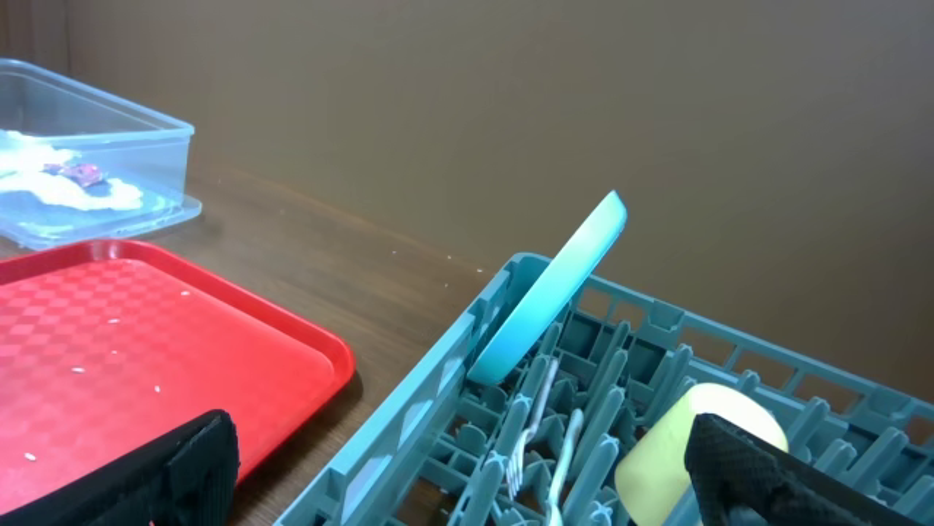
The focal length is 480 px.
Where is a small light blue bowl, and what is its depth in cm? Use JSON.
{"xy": [559, 282], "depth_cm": 29.5}
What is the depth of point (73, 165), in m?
0.445
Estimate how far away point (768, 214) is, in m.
0.518
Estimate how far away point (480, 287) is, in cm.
60.3
